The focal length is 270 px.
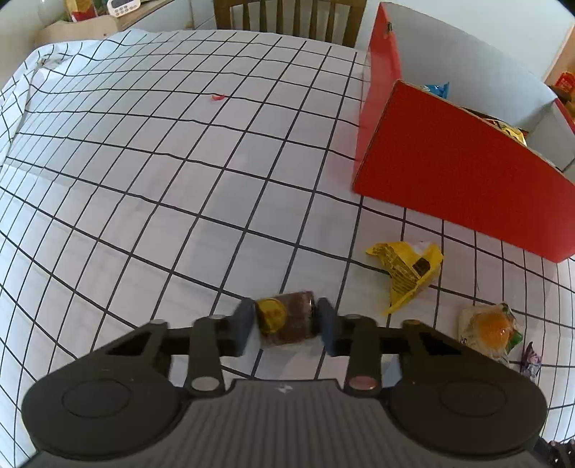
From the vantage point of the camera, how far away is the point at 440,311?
0.173 meters

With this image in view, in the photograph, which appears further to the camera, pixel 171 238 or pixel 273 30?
pixel 273 30

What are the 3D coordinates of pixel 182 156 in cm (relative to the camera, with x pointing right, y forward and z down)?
(-9.0, 22.1, -7.4)

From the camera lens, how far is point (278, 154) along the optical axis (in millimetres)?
224

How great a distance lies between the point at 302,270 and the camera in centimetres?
18.3

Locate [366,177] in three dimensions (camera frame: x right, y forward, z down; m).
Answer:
(0.061, 0.188, -0.046)

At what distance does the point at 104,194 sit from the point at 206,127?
4.57 inches

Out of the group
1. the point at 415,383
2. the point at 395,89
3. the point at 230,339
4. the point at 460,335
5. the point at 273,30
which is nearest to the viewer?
the point at 415,383

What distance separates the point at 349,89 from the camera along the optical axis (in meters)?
0.272

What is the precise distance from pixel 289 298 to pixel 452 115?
5.23 inches

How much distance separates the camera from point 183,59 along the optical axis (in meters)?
0.298

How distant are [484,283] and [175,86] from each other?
386mm

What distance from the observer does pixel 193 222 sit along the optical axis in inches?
7.66

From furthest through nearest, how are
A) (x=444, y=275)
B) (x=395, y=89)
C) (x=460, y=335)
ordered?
(x=444, y=275) > (x=460, y=335) > (x=395, y=89)

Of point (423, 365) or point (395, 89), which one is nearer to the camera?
point (423, 365)

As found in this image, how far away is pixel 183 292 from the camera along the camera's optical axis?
172 mm

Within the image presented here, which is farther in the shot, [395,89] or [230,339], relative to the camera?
[395,89]

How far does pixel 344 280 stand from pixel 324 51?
0.324 metres

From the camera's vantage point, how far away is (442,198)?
7.06 inches

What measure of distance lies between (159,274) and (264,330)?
0.091 metres

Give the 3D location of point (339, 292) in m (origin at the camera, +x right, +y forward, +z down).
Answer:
(0.037, 0.177, 0.036)

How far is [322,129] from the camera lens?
0.240 m

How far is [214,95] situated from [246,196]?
0.143 m
